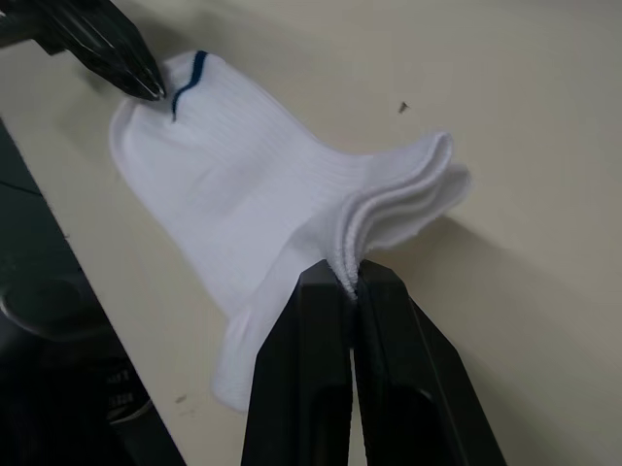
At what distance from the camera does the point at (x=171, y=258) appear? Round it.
0.17 meters
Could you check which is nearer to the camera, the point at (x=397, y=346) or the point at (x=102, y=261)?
The point at (x=397, y=346)
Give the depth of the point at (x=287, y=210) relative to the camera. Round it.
0.16 meters
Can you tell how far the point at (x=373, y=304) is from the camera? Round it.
0.07 meters
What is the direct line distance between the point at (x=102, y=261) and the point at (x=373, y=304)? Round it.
0.15 meters
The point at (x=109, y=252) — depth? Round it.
0.18 meters
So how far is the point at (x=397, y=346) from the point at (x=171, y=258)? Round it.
0.13 meters
